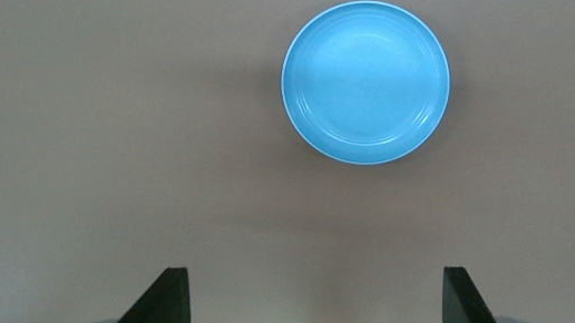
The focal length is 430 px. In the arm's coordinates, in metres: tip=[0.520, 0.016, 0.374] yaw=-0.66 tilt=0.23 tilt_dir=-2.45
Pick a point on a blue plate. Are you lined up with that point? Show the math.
Blue plate: at (364, 74)
Going straight down, the gripper lands at: (351, 67)
Gap right in the image ≈ 0.017 m
Gap up in the image ≈ -0.009 m
Image right, in the arm's axes = (cos(yaw), sin(yaw)) = (cos(-0.66), sin(-0.66)) = (0.790, -0.613)
Image up, in the arm's axes = (-sin(yaw), cos(yaw)) = (0.613, 0.790)
Move = gap right × image right + gap up × image up = 0.017 × (0.790, -0.613) + (-0.009) × (0.613, 0.790) = (0.008, -0.018) m
Target = tip + move = (0.520, 0.016) + (0.008, -0.018) = (0.528, -0.002) m
Length of the move = √(0.008² + (-0.018)²) = 0.01970 m
Lined up (within 0.02 m)? 0.01970 < 0.02, so yes
